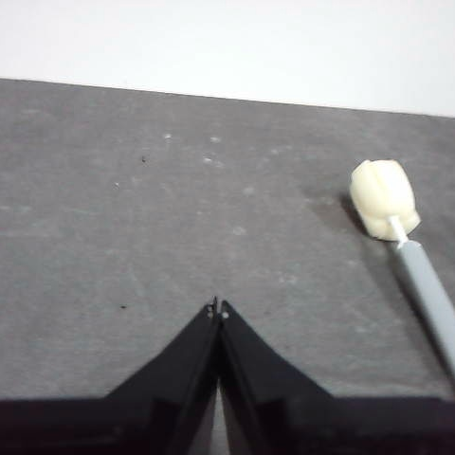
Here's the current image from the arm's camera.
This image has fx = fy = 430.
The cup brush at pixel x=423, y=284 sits 247 mm from the gripper's fingertips.
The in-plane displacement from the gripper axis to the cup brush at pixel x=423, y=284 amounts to 154 mm to the right and 82 mm down.
